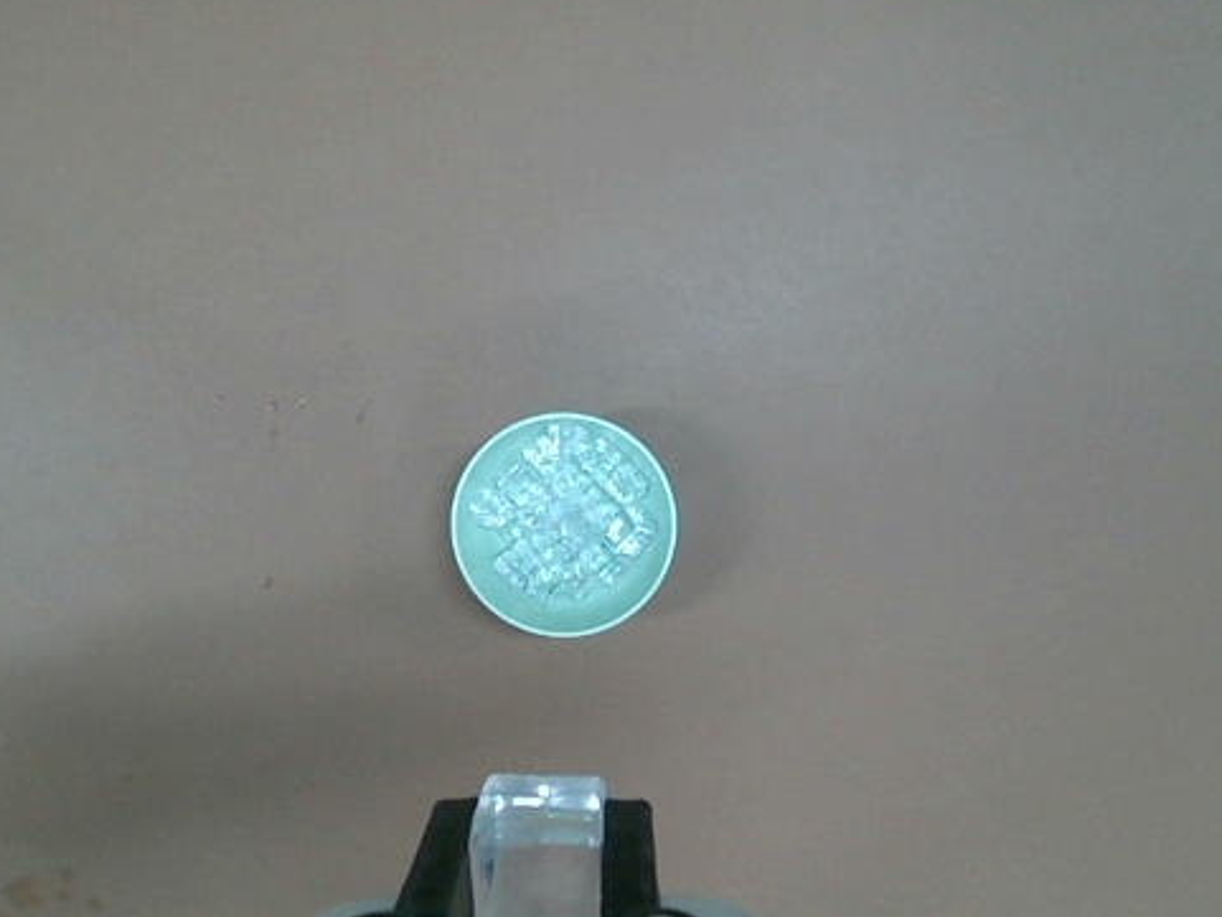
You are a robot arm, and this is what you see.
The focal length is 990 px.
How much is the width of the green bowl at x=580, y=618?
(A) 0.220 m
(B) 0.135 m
(B)
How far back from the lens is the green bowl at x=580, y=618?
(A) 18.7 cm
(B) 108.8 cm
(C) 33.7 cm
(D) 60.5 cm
(D)
